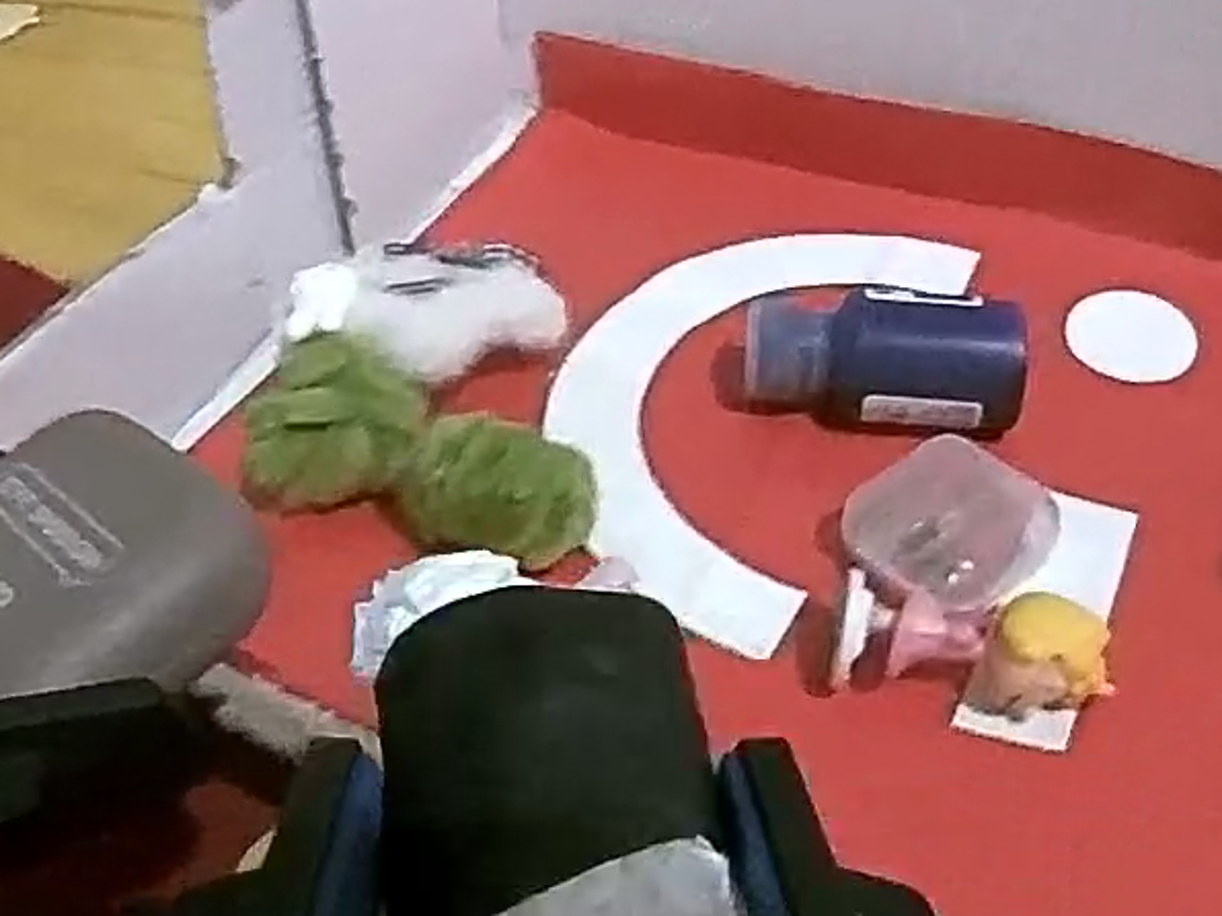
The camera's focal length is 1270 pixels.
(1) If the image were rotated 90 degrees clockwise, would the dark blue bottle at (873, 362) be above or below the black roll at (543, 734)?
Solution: below
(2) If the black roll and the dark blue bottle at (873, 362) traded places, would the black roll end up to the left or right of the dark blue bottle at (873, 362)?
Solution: right
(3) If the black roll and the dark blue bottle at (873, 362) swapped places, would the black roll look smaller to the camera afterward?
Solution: yes
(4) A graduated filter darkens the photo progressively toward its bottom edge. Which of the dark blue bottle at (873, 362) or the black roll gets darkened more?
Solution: the black roll
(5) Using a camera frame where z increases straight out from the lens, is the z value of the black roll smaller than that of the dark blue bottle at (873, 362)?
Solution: yes
